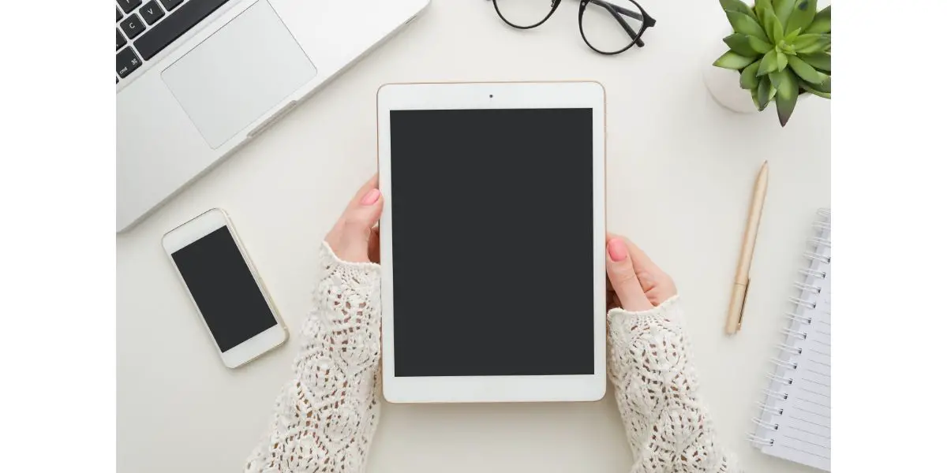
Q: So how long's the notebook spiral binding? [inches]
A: 7.8
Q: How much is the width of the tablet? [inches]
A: 6.8
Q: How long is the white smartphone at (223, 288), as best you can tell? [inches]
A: 4.8
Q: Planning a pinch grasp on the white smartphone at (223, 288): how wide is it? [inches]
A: 2.2
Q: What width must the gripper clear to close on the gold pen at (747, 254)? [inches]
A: 0.4
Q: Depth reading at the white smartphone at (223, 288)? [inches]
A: 22.5
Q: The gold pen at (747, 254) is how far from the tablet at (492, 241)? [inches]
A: 8.2
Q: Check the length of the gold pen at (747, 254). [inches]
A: 5.5
